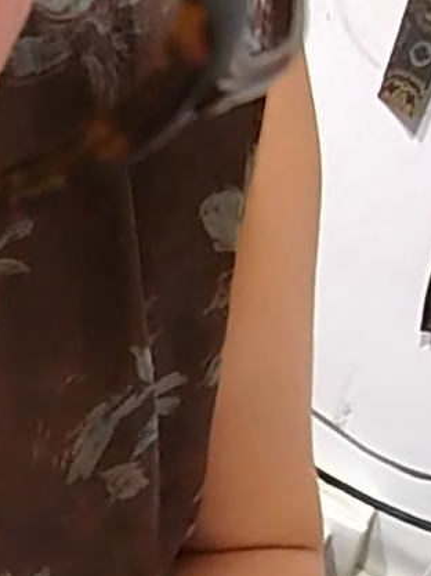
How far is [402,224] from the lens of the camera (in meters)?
0.687

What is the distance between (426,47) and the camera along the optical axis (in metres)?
0.610

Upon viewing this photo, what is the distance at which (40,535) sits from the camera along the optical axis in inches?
9.29

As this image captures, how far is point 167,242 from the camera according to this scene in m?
0.246

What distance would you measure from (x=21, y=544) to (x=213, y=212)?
4.37 inches

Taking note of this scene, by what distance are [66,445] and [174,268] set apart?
0.061 m

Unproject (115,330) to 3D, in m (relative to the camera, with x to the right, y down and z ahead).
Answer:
(-0.028, 0.012, 0.228)

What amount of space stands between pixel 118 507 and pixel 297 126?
0.469 ft

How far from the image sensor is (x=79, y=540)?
246mm

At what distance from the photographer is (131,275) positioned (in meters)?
0.226

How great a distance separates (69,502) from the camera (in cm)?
24.0

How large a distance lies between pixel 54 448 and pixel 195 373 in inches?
1.96

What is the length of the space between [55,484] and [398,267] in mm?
505

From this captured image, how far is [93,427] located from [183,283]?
0.050 meters

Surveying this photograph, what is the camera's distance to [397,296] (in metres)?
0.697

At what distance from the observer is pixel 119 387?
0.234 metres

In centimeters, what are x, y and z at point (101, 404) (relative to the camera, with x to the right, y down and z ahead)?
(-3.3, 3.3, 23.5)

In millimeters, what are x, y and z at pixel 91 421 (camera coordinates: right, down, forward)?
(-36, 39, 237)
